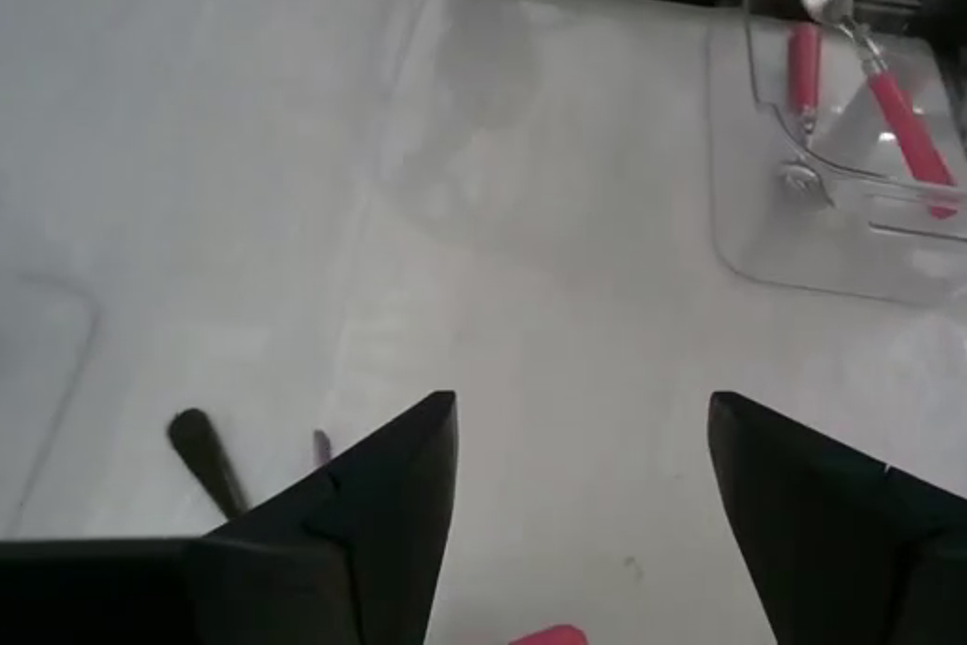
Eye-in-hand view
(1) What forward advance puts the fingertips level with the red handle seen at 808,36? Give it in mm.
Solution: 391 millimetres.
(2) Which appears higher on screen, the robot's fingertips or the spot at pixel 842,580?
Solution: The robot's fingertips.
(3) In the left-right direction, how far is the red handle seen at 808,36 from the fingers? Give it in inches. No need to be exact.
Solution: 8 inches to the right.
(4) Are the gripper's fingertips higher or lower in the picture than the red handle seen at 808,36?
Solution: Lower.
